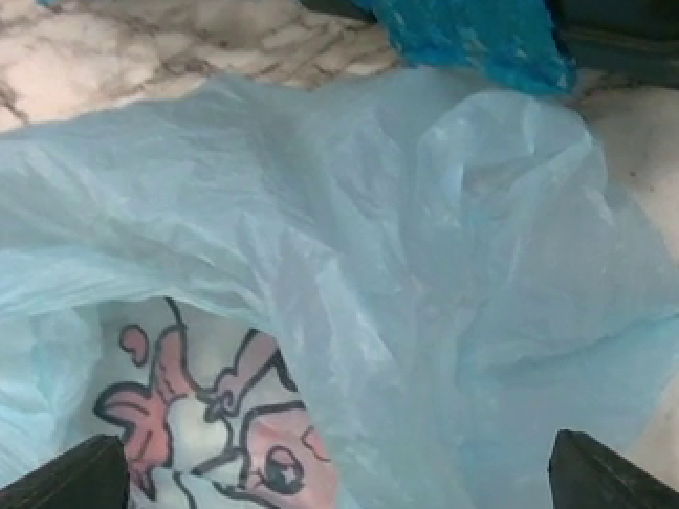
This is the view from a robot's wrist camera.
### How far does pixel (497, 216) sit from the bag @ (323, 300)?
around 88 millimeters

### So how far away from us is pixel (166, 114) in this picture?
around 257 millimeters

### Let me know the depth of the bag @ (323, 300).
around 202 millimeters

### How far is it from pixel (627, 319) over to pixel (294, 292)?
around 145 millimeters

